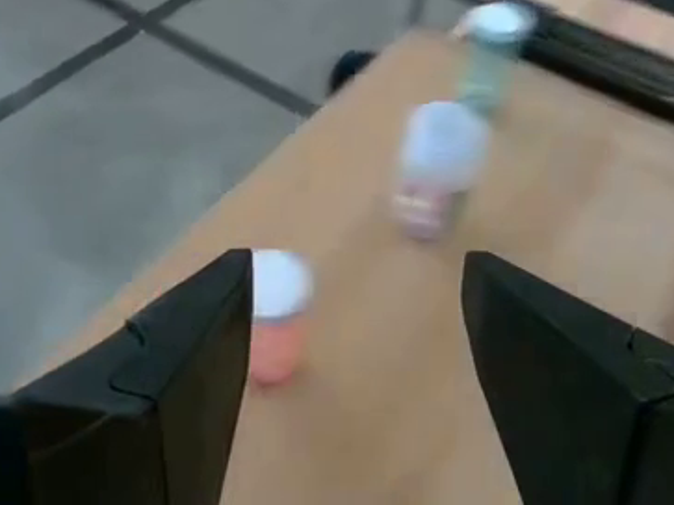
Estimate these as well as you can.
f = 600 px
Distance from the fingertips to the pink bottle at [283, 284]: 9.3 centimetres.
